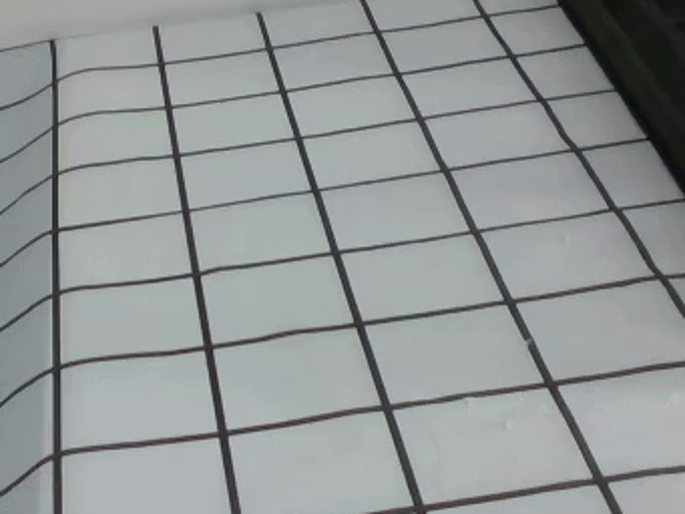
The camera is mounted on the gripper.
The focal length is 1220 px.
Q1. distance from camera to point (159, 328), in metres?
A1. 0.404 m.

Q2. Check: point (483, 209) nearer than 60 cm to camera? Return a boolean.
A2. True

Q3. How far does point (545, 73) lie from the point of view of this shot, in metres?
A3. 0.534 m.

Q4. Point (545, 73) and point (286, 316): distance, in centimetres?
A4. 19.0 cm.

